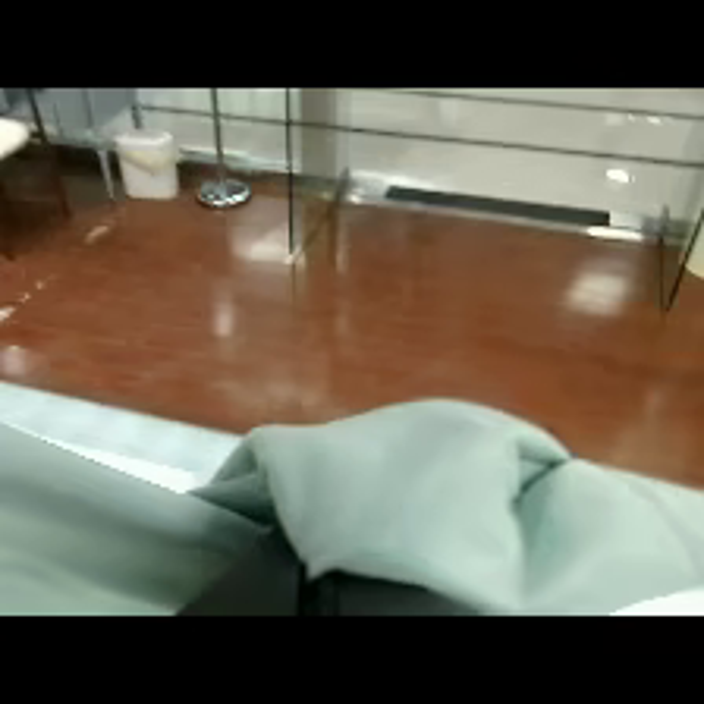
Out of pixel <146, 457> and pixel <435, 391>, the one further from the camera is pixel <435, 391>.
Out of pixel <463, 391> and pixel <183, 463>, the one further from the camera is pixel <463, 391>.
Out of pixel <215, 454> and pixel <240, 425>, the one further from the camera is pixel <240, 425>.
